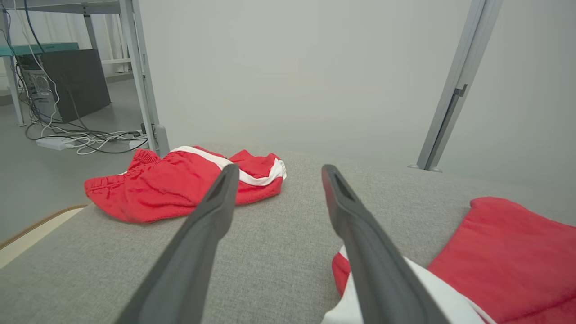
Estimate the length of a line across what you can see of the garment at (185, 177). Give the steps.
True size ≈ 25.8 cm
Edges: (87, 196), (280, 159)
Size in pixels = √((280 − 87)² + (196 − 159)²) = 197 px
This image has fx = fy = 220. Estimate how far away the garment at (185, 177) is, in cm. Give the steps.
Depth = focal length × true size ÷ size in pixels = 220 × 25.8 ÷ 197 = 28.8 cm
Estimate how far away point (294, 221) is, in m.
0.27
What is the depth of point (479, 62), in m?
0.56
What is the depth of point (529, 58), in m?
0.53
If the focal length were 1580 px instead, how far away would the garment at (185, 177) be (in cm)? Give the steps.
Depth = focal length × true size ÷ size in pixels = 1580 × 25.8 ÷ 197 = 206.9 cm
